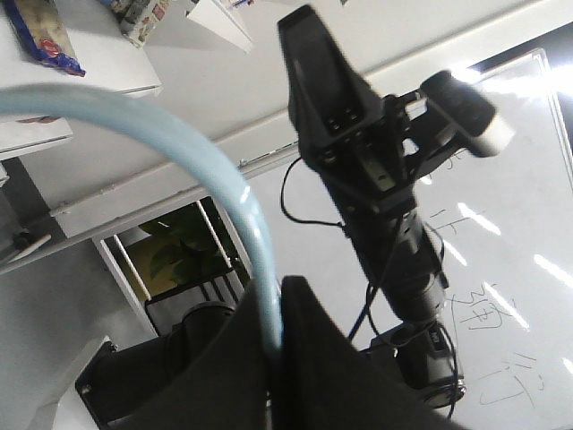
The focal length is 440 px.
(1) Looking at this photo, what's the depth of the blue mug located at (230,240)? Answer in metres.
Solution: Can't see any blue mug
(2) what is distance of the surface at (495,38) to the camera
Answer in metres.
Solution: 1.35
